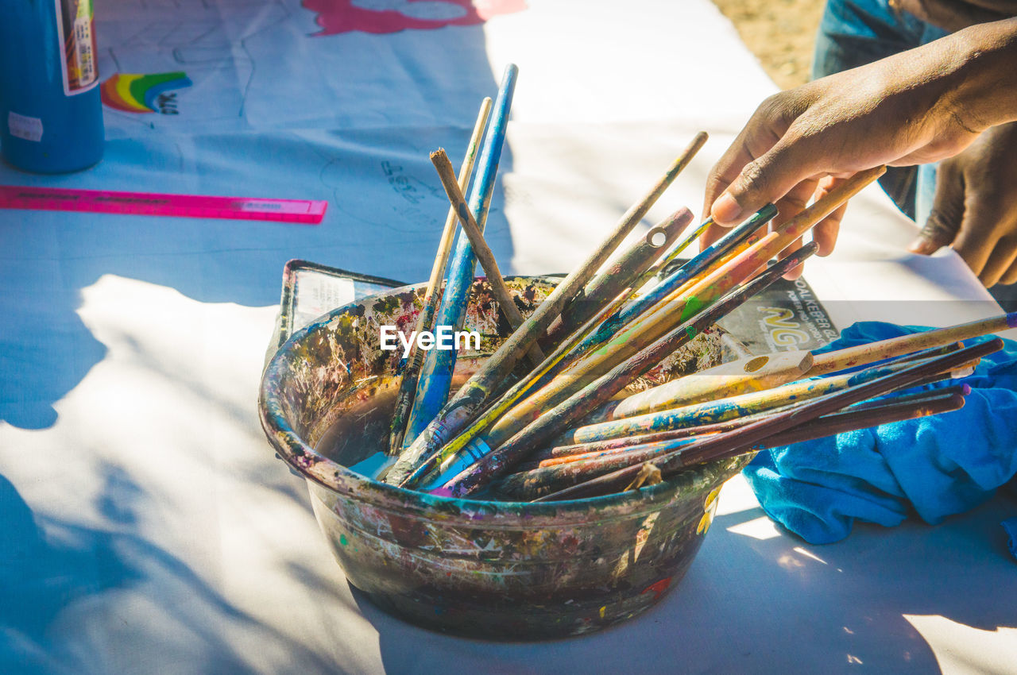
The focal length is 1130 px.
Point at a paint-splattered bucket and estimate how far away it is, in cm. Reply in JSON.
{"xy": [458, 534], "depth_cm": 56.1}
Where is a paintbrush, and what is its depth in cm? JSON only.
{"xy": [773, 423], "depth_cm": 53.6}
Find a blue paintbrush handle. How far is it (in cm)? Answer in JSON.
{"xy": [461, 271], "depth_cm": 70.8}
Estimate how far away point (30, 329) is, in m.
0.84
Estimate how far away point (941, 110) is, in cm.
69.8
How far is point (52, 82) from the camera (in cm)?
96.6
